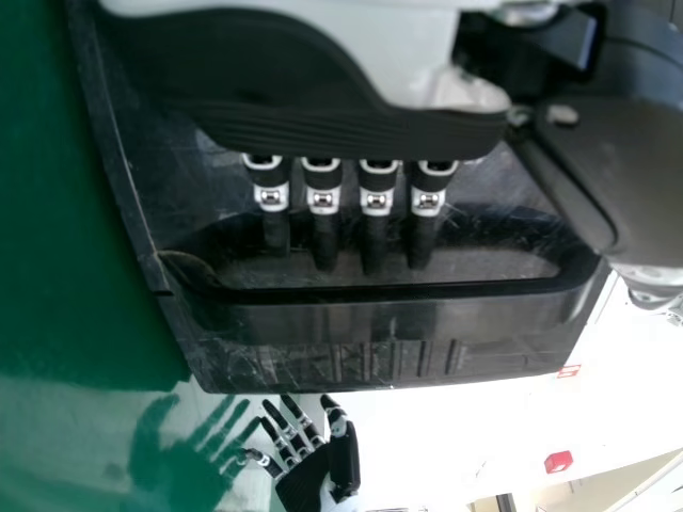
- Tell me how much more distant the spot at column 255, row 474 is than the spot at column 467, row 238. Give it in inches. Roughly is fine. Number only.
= 9
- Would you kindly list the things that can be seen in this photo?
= A black plastic container, two robotic hands, a green surface with a hand-shaped shadow, a pale surface and a small red object are in view.
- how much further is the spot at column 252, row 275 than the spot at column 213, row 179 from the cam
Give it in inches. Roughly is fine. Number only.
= 1
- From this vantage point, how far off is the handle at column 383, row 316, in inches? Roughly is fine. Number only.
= 7
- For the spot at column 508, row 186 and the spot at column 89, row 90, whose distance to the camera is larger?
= spot at column 508, row 186
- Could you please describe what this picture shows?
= A robotic hand with black and white fingers reaches over a scuffed black container, while another robotic hand is visible beyond it near a green surface.
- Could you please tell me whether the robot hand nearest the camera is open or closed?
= Open, with fingers extended.
